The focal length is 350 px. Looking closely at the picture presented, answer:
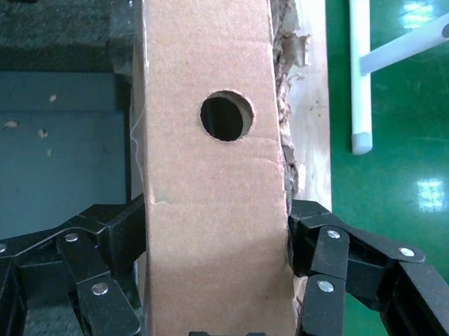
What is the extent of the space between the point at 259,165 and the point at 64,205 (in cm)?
29.5

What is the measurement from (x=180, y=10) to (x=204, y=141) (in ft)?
0.164

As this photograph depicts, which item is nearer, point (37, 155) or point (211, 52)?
point (211, 52)

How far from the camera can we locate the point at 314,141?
983mm

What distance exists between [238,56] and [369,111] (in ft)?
3.421

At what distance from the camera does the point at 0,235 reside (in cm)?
33.7

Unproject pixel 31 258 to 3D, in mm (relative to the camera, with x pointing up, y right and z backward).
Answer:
(-27, -57, -96)

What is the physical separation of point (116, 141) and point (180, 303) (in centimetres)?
28.4

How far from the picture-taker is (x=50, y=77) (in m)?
0.335

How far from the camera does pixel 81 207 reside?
36.0 centimetres

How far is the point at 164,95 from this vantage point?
12.3 centimetres

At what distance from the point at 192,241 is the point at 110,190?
0.899ft

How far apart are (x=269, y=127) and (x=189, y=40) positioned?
44 millimetres

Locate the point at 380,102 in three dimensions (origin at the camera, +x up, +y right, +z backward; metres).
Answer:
(0.197, 0.466, -1.090)

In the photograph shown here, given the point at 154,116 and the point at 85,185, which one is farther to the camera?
the point at 85,185

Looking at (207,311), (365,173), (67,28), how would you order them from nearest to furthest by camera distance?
(207,311)
(67,28)
(365,173)

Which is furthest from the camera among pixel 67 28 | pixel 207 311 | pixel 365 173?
pixel 365 173

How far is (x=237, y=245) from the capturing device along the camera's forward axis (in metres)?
0.124

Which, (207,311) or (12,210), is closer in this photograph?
(207,311)

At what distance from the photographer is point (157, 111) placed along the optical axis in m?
0.122

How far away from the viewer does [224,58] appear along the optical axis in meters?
0.130

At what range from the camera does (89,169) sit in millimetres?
362

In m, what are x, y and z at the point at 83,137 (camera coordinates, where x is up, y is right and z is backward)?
(0.033, -0.152, -0.359)
